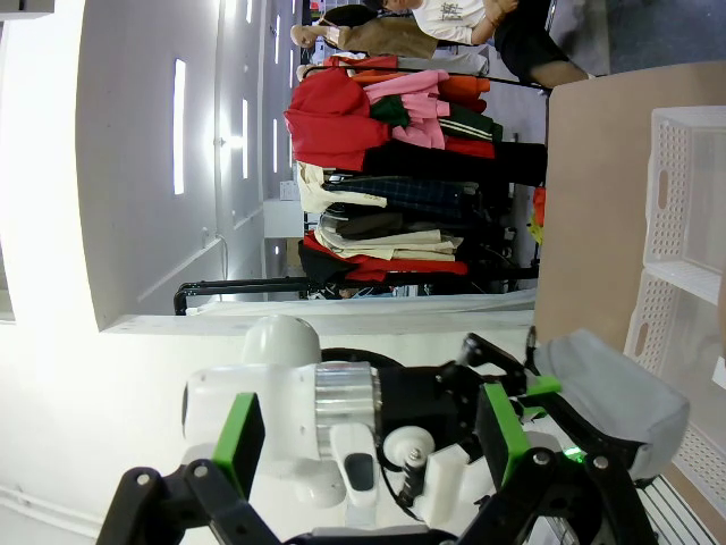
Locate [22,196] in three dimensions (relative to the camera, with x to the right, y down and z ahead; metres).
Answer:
(-1.766, -0.425, 1.562)

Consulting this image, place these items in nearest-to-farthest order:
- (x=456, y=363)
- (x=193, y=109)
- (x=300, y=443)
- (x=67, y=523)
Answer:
(x=300, y=443) < (x=456, y=363) < (x=67, y=523) < (x=193, y=109)

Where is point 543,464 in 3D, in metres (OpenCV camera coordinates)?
(0.047, 0.049, 0.094)

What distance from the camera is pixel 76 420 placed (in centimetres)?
192.5

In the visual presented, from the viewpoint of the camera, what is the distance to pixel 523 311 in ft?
7.093

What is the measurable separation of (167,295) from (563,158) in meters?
2.677

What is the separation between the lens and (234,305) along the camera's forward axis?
7.604 feet

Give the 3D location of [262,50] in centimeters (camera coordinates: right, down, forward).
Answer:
(-142.7, -319.4, 503.4)

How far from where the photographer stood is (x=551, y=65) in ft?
4.981

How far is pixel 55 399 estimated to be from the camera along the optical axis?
74.13 inches

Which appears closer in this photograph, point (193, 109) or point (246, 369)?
point (246, 369)

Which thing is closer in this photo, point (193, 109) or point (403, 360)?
point (403, 360)

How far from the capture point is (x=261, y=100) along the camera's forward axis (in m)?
5.220

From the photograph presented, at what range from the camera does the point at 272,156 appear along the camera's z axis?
5816mm

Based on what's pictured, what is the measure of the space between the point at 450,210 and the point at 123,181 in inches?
71.29

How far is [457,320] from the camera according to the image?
2079mm

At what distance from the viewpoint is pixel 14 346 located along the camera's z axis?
177.6 centimetres

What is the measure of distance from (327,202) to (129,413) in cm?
155.2

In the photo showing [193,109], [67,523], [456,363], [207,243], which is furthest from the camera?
[207,243]

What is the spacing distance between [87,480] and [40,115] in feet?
7.320

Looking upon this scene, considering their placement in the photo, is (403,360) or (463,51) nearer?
(403,360)

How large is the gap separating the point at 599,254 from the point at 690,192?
0.256 metres

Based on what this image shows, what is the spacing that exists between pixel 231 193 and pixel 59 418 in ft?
9.754
